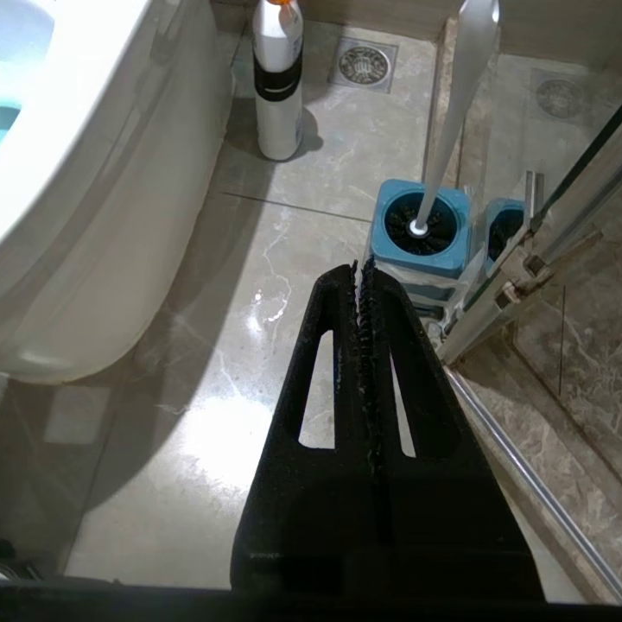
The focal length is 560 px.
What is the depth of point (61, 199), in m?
0.37
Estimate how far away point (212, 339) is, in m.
0.73
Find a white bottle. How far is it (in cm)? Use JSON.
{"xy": [281, 57], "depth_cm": 64.4}
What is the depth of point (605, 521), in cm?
61.8
